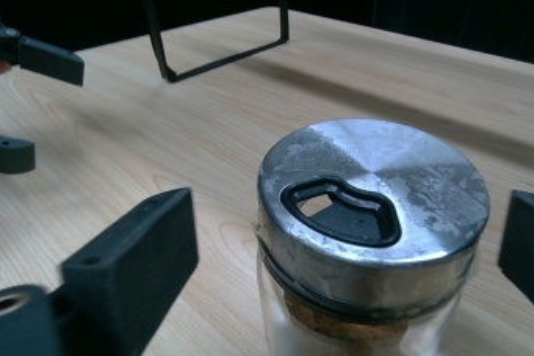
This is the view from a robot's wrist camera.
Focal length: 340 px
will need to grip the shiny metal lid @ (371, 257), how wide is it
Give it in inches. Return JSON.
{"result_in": 1.8}
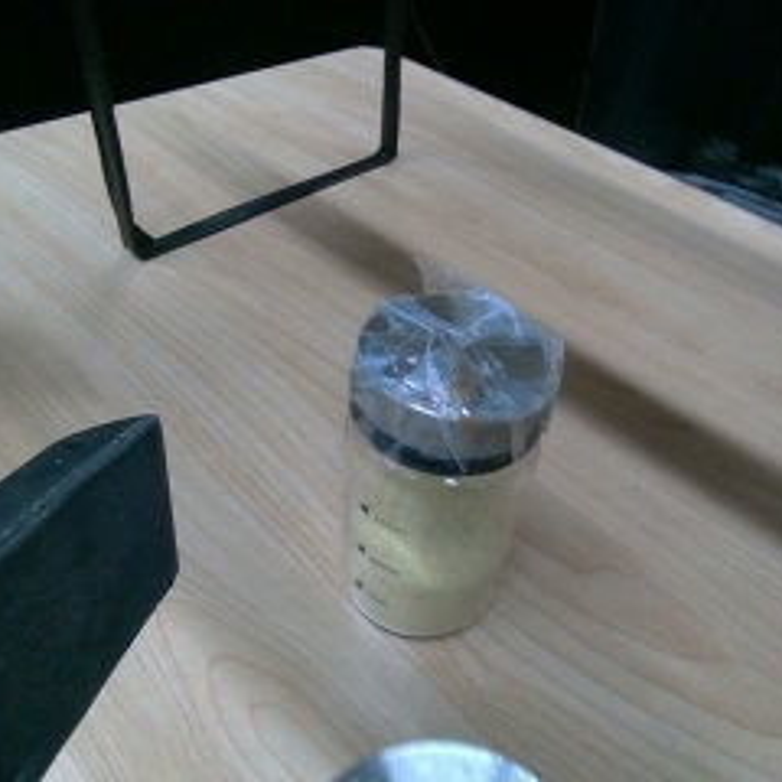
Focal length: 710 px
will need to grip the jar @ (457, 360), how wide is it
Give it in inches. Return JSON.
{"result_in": 2.1}
